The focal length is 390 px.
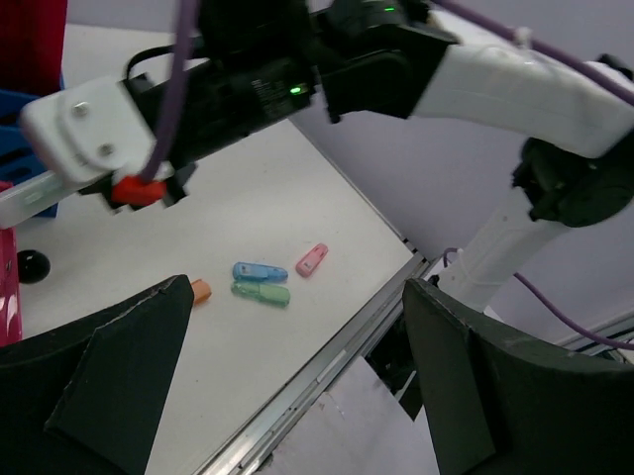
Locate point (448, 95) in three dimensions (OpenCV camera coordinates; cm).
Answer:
(9.4, -9.8, 26.1)

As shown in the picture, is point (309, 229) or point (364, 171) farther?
point (364, 171)

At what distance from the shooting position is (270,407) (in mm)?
461

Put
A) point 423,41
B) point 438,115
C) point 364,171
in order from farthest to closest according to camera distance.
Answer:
point 364,171 → point 438,115 → point 423,41

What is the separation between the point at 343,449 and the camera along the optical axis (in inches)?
18.65

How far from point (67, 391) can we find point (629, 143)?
38.8cm

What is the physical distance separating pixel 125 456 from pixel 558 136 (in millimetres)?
347

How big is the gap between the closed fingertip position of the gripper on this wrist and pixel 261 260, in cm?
44.3

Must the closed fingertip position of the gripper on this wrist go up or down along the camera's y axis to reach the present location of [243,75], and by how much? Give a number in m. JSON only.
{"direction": "up", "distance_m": 0.120}

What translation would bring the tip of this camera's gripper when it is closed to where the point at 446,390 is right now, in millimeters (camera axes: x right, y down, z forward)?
(42, 23, -46)

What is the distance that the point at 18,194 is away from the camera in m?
0.284

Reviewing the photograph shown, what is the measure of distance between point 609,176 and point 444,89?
18.0cm

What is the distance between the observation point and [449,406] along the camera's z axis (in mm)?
101

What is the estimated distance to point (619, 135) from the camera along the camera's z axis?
0.987 ft

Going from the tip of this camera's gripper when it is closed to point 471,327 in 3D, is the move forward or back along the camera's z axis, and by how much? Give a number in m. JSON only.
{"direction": "back", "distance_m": 0.057}

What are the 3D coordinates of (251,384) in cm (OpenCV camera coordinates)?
(-7.0, 17.1, 46.3)

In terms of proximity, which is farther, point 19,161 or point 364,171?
point 364,171

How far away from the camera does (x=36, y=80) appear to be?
396mm

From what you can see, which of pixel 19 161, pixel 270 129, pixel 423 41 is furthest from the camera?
pixel 270 129

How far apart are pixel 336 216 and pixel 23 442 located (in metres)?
0.700

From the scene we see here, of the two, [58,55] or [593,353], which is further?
[593,353]

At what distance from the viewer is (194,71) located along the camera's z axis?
0.245 meters

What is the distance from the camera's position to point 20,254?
327 mm

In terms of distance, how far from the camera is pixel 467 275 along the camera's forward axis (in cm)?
48.3

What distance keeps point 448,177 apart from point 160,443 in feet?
2.256

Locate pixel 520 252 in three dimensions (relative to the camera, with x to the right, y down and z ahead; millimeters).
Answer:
(232, 13, 425)

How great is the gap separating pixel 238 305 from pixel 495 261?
1.063ft
